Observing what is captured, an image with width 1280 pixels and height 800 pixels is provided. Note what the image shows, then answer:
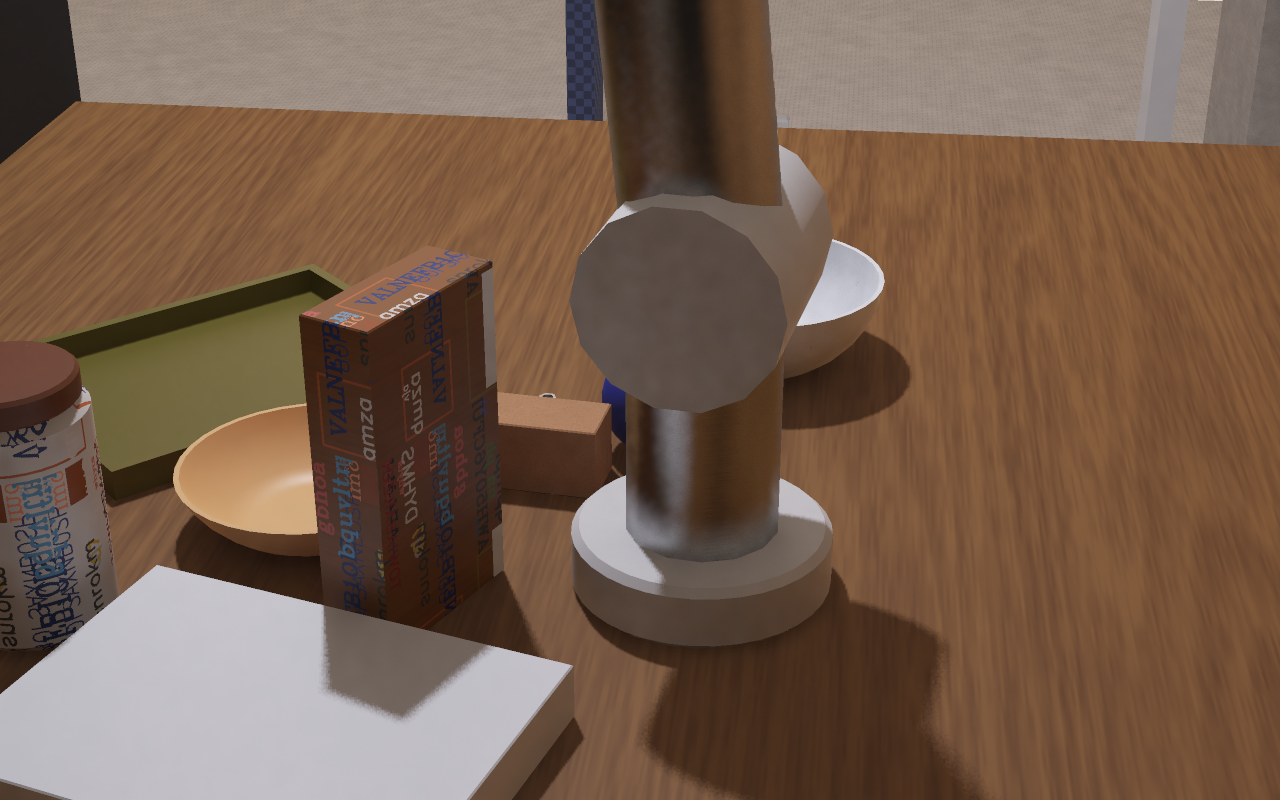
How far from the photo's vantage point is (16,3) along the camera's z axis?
158.5 centimetres

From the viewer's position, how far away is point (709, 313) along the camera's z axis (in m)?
0.872

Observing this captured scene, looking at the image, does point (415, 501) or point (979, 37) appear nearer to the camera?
point (415, 501)

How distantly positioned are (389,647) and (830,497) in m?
0.296

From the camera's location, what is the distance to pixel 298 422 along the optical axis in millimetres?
1102

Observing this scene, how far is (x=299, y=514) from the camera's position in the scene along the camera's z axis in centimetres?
105.6

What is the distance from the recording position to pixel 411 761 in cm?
82.0

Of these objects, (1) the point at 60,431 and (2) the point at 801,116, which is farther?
(2) the point at 801,116

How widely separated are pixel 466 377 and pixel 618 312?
96 millimetres

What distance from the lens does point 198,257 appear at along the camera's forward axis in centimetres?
139.4

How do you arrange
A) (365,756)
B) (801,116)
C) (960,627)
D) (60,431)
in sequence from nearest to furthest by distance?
(365,756) → (60,431) → (960,627) → (801,116)

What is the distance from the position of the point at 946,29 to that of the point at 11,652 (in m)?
4.437

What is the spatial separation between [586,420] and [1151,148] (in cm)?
73.4

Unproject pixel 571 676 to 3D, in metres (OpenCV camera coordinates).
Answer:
(-0.031, 0.127, 0.884)

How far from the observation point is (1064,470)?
110.9cm

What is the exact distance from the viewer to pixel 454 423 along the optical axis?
0.937 meters

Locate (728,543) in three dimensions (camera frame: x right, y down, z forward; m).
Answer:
(0.044, 0.071, 0.951)
